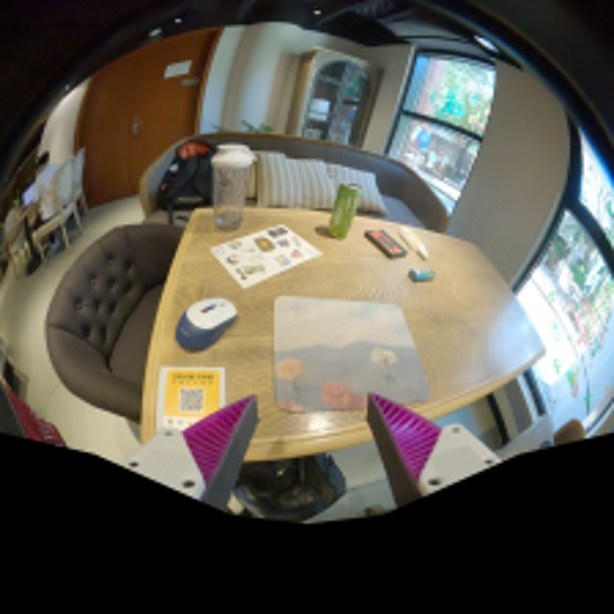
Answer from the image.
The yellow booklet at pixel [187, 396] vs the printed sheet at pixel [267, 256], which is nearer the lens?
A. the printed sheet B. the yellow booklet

B

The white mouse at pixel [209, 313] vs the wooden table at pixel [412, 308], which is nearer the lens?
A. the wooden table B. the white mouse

B

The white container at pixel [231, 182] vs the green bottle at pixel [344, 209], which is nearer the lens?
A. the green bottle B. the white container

B

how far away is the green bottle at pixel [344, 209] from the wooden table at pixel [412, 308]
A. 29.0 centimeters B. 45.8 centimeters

A

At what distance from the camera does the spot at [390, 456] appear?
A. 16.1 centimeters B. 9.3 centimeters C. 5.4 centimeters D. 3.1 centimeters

B

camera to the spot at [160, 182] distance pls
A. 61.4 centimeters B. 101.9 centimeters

B

